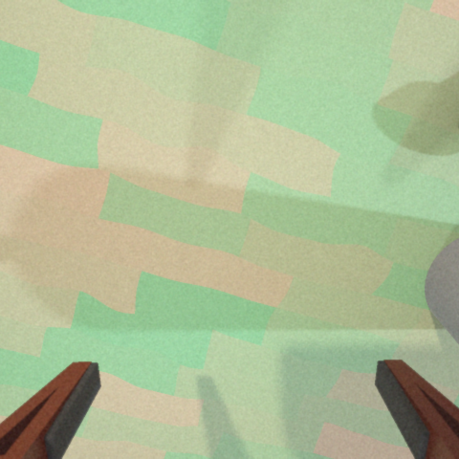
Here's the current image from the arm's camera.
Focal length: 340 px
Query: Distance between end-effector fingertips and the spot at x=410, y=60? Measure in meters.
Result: ~0.121 metres
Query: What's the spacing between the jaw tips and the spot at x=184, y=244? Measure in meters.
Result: ~0.068 metres
